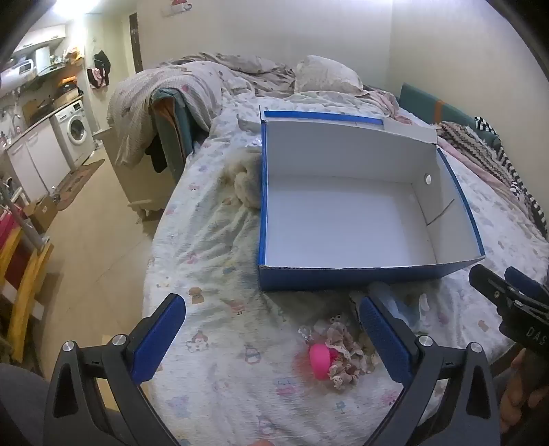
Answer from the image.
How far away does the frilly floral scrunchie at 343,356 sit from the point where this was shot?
0.198 metres
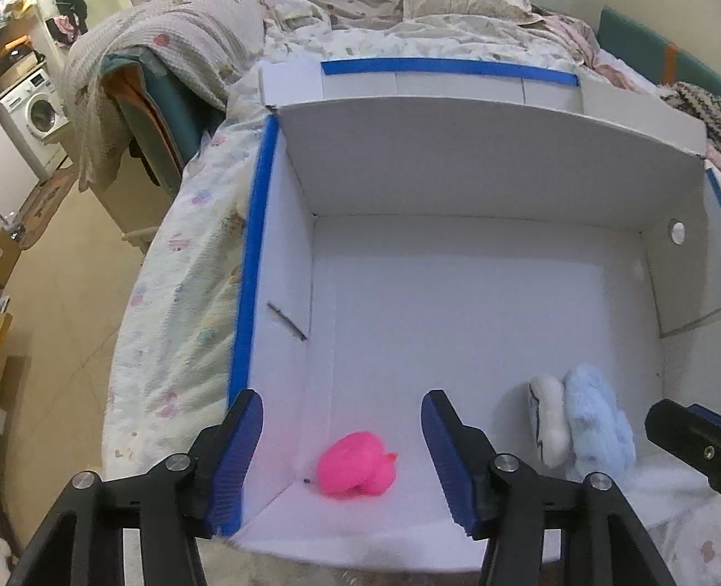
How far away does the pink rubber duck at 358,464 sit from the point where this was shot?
0.187 metres
